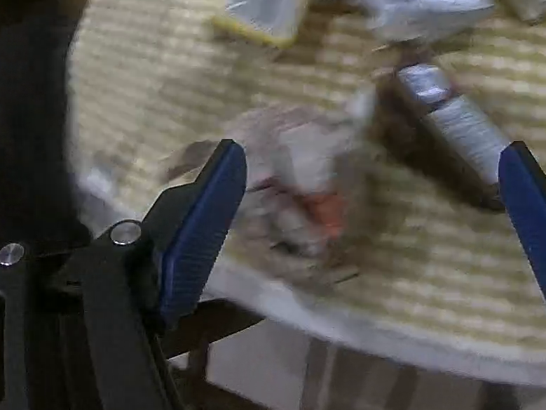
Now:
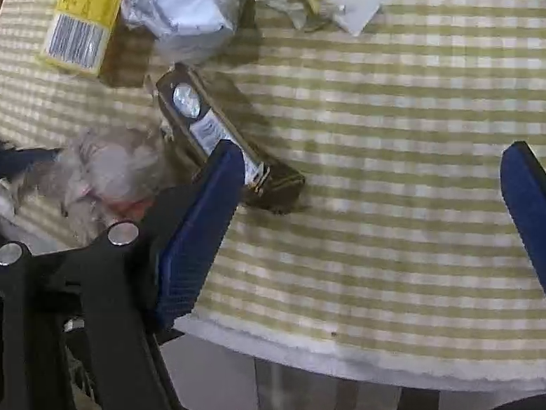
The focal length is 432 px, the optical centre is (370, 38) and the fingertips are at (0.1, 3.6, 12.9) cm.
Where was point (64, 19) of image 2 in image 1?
out of view
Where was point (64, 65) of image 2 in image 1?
[239, 29]
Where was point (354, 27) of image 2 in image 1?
out of view
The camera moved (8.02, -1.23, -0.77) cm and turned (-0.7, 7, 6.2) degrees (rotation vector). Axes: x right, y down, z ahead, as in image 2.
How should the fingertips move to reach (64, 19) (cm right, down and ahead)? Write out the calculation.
In image 1: out of view, so can't triangulate
Estimated depth ≈ 17.5 cm
Right of the camera ≈ -15.3 cm
Down from the camera ≈ -1.0 cm
From the fingertips = (right, down, depth) − fingertips = (-15.3, -1.0, 17.5) − (0.1, 3.6, 12.9) = (-15.4, -4.6, 4.6) cm
Would the fingertips close on that exact spot? no
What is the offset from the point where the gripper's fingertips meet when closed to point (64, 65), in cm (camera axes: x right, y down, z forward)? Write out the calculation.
In image 1: (239, 29)
Lens distortion: too large to triangulate
Estimated depth ≈ 17.5 cm
Right of the camera ≈ -15.3 cm
Down from the camera ≈ 1.3 cm
From the fingertips = (right, down, depth) − fingertips = (-15.3, 1.3, 17.5) − (0.1, 3.6, 12.9) = (-15.4, -2.3, 4.6) cm
Would the fingertips close on that exact spot? no
